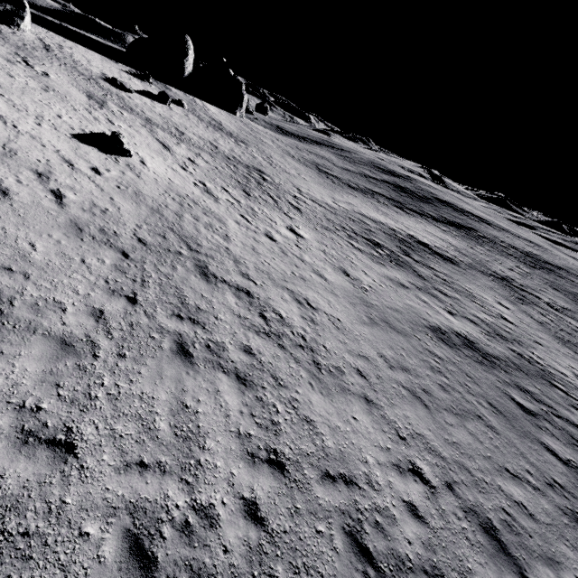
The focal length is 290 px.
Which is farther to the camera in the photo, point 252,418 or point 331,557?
point 252,418

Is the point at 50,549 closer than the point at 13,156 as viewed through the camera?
Yes

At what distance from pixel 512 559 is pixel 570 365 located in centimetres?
1682

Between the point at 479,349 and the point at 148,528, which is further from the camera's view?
the point at 479,349

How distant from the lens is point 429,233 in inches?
1465

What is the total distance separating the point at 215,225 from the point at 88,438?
441 inches

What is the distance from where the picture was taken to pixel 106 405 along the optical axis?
588cm

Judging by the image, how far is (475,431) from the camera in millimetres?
10266

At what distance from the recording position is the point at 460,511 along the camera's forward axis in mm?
7512

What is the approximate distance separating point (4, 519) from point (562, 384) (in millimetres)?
22406

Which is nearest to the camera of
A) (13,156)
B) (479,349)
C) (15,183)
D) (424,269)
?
(15,183)

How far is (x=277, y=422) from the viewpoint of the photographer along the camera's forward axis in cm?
736

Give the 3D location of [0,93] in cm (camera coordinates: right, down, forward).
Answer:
(-1416, -959, 1418)

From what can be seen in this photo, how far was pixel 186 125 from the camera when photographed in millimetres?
30516

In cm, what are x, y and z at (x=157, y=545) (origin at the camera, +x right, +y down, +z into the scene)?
(-212, 412, 465)

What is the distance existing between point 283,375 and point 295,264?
777 cm

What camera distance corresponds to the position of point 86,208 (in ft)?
34.8

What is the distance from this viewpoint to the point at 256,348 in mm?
9109

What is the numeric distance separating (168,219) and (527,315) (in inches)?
1086

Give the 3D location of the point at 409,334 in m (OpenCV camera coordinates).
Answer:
(5.93, 2.24, 14.21)

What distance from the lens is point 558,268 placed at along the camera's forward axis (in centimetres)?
4328

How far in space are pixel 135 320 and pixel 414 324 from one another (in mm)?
13152

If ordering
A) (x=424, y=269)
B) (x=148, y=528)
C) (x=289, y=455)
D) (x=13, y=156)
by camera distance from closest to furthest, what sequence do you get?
(x=148, y=528), (x=289, y=455), (x=13, y=156), (x=424, y=269)
